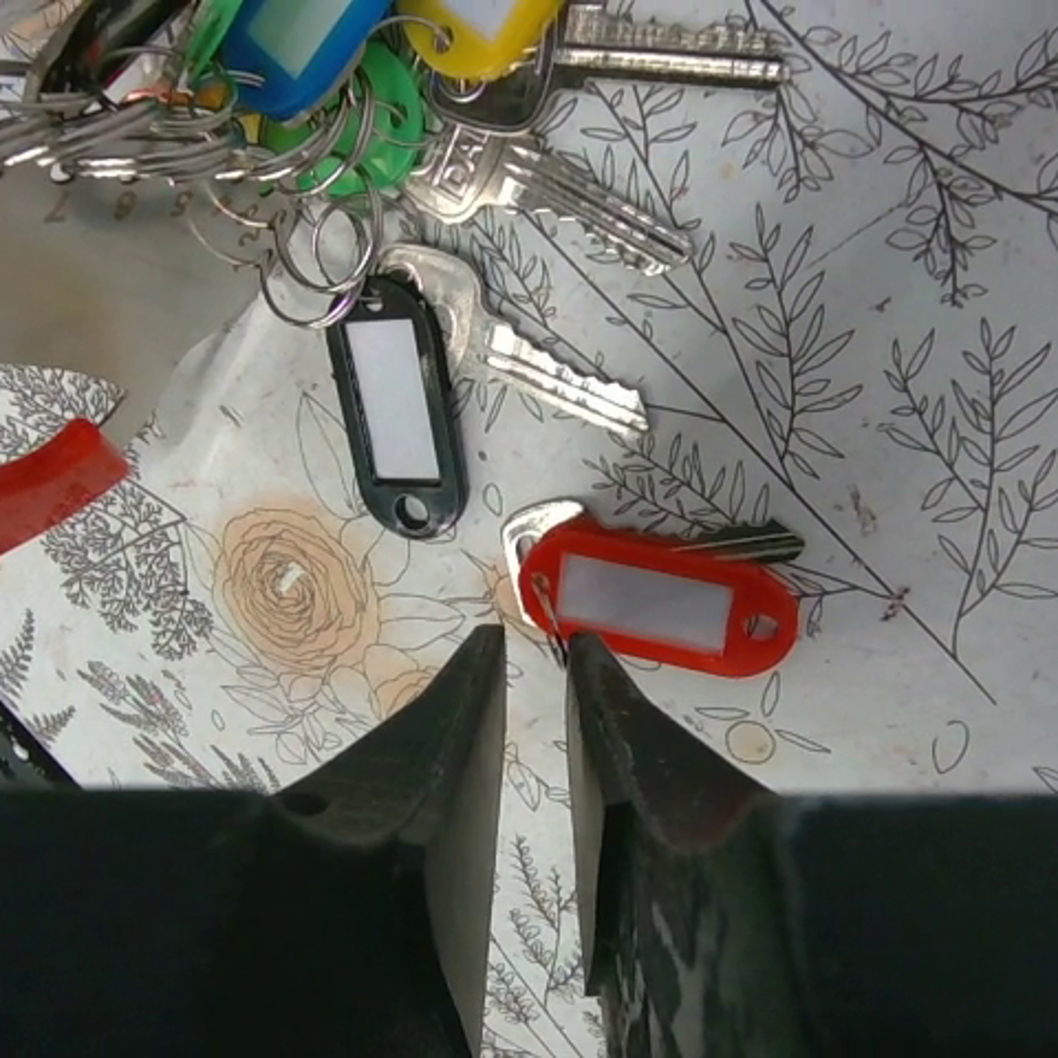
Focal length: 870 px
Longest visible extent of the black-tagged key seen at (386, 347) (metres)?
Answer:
0.047 meters.
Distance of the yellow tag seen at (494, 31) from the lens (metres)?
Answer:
0.123 meters.
